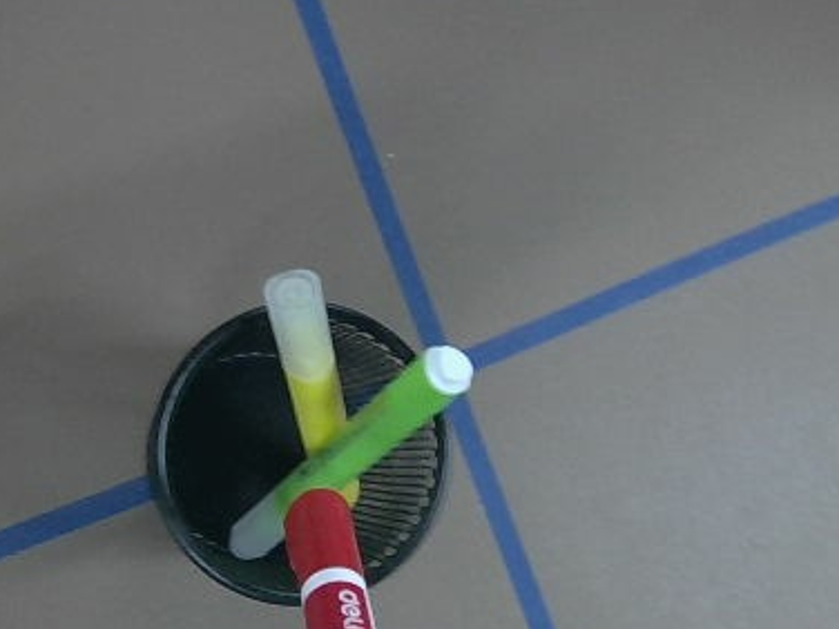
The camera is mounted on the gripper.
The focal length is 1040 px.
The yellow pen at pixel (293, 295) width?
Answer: 0.016 meters
